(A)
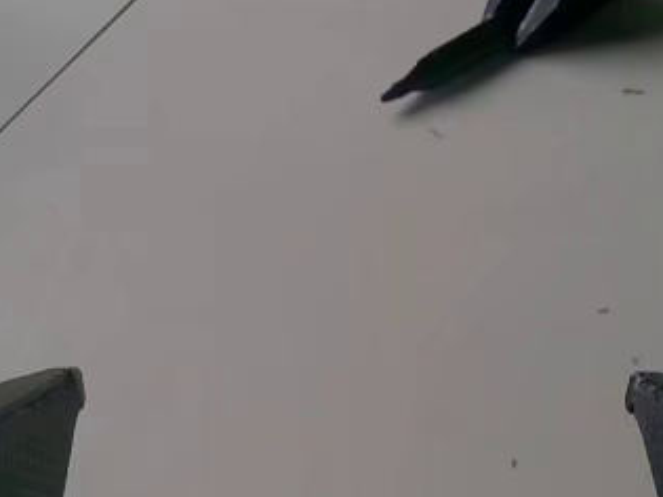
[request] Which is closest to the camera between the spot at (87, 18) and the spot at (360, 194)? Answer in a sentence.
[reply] The spot at (360, 194) is closer to the camera.
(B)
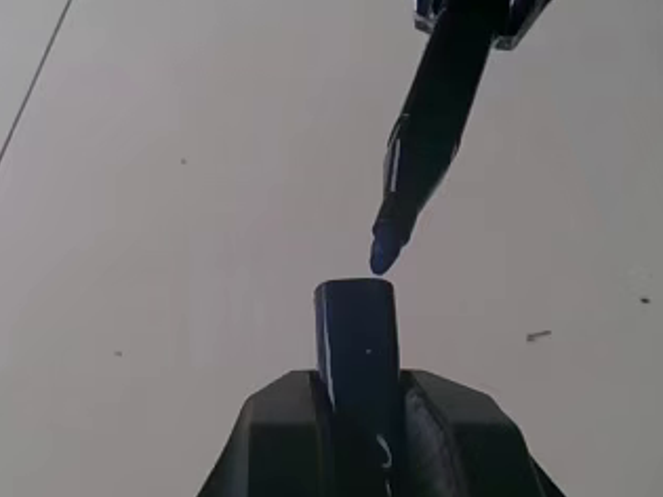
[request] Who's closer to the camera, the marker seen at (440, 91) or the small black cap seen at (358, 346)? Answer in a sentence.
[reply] The small black cap sits closer.
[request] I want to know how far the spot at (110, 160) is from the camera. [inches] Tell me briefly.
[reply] Close to 10.6 inches.
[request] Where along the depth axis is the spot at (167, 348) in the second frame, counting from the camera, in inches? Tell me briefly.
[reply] Somewhere near 8.4 inches.
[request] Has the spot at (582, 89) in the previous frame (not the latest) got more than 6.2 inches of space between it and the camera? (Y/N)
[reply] Y.
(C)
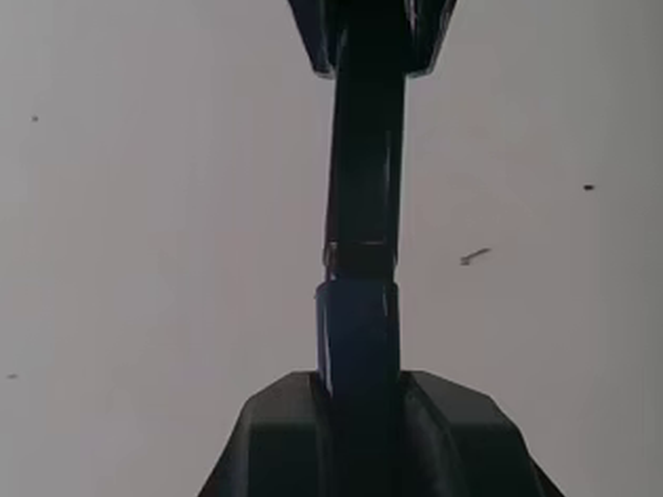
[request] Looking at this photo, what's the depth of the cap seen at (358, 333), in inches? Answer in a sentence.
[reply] The depth is 3.8 inches.
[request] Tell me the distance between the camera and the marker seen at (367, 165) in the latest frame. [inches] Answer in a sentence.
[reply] The depth is 4.0 inches.
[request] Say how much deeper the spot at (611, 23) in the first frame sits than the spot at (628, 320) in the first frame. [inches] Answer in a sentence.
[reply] It's 3.0 inches farther away.
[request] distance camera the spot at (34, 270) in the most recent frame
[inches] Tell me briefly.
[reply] 7.9 inches or so.
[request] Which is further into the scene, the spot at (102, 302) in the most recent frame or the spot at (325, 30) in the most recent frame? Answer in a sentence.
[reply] The farther one is the spot at (102, 302) in the most recent frame.
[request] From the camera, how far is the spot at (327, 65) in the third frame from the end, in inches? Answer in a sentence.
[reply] I'd estimate 10.9 inches.
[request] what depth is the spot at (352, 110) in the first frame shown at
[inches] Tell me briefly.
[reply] Maybe 10.3 inches.
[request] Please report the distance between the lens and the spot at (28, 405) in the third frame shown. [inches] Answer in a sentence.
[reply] The spot at (28, 405) in the third frame shown sits about 7.2 inches away.
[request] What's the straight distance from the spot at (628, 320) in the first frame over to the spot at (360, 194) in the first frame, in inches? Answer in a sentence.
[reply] It comes to 3.1 inches.
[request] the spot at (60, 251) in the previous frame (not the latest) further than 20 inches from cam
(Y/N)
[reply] N.
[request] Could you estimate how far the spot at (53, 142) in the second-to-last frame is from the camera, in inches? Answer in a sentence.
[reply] The spot at (53, 142) in the second-to-last frame sits about 11.1 inches away.
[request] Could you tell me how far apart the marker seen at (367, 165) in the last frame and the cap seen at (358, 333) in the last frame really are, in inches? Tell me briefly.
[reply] About 0.8 inches, straight-line.
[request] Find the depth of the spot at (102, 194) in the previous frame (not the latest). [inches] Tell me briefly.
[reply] Close to 10.2 inches.
